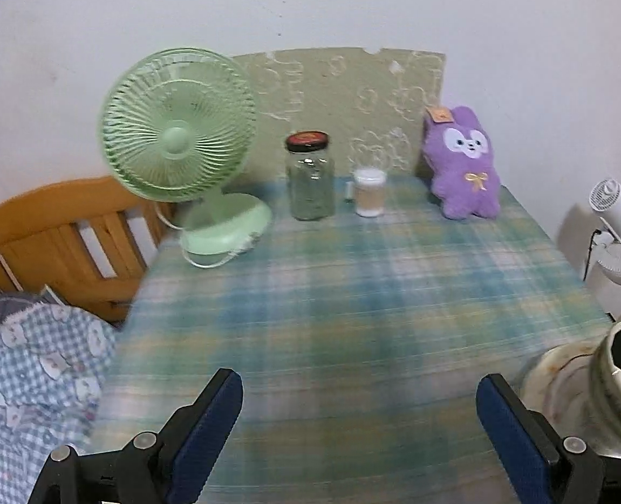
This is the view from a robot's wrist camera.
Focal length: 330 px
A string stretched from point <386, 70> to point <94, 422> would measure 706 millimetres.
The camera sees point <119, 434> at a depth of 289 millimetres.
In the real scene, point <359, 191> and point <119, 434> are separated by 501 millimetres, point to point.
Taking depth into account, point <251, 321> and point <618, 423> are 407 millimetres apart.
